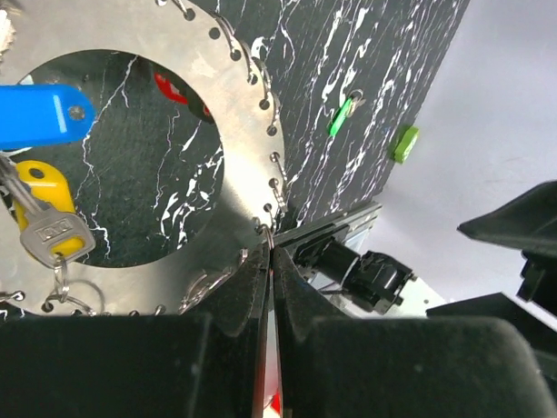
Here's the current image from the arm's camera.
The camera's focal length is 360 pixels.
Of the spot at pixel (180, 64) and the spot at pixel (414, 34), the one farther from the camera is the spot at pixel (414, 34).
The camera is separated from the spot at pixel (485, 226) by 20.2cm.
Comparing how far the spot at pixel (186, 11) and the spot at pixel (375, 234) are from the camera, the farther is the spot at pixel (375, 234).
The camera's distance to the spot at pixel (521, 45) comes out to 64.6cm.
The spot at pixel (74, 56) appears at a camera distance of 15.8cm.
